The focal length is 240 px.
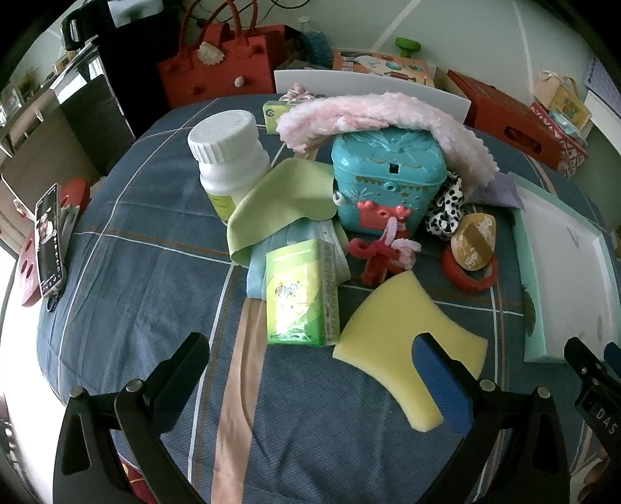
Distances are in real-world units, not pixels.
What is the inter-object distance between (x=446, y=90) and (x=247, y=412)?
2.441ft

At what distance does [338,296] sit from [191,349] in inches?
4.67

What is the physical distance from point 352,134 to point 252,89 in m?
0.417

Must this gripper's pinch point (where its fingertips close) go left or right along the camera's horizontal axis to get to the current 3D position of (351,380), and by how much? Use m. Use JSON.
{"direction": "right", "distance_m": 0.029}

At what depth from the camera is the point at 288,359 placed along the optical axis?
0.523 feet

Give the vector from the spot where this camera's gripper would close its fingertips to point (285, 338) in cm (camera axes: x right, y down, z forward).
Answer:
(-1.5, 0.9, 1.2)

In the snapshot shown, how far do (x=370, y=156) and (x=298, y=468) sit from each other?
21.4 centimetres

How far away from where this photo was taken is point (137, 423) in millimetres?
44

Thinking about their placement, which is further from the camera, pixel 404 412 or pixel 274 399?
pixel 274 399

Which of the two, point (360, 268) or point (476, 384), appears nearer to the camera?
point (476, 384)

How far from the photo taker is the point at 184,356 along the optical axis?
79mm

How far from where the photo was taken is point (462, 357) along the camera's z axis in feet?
0.412

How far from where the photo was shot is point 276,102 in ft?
0.812

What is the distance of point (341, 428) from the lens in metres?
0.134

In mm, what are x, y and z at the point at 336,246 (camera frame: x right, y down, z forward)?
(20, -15, 177)

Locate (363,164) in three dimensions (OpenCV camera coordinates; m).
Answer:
(0.034, -0.064, 0.136)

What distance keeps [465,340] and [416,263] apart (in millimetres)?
80

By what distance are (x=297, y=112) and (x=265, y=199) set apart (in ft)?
0.293

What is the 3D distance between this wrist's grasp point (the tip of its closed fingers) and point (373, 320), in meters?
0.042

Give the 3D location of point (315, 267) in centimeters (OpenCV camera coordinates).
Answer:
(0.4, 0.0, 14.1)

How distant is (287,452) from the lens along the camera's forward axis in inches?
4.99

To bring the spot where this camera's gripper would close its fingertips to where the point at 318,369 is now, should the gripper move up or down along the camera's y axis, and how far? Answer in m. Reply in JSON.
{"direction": "down", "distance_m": 0.036}

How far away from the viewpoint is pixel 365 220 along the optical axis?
0.605 ft

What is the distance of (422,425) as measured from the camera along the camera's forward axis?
11.1 centimetres

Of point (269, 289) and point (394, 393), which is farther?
point (269, 289)
